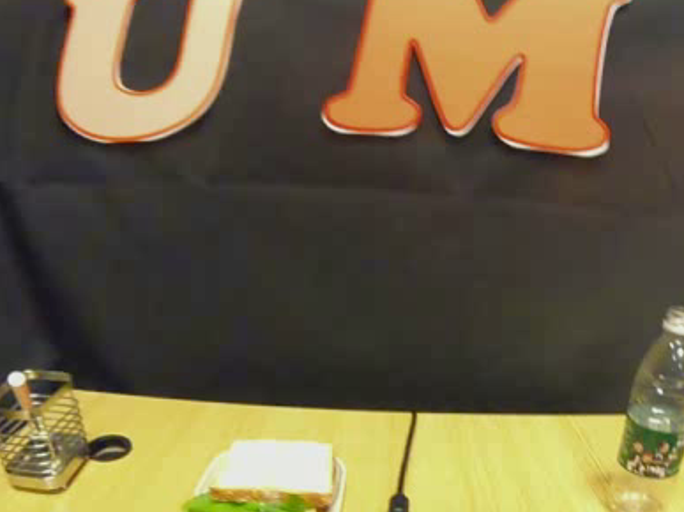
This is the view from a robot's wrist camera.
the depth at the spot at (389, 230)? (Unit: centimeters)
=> 68.5cm.
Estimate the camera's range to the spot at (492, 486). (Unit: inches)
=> 18.1in.
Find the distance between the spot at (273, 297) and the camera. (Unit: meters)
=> 0.717m.
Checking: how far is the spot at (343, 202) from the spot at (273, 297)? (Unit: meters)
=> 0.161m.
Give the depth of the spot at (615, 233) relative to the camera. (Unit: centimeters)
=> 65.8cm.
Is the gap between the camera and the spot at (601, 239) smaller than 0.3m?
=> Nope.
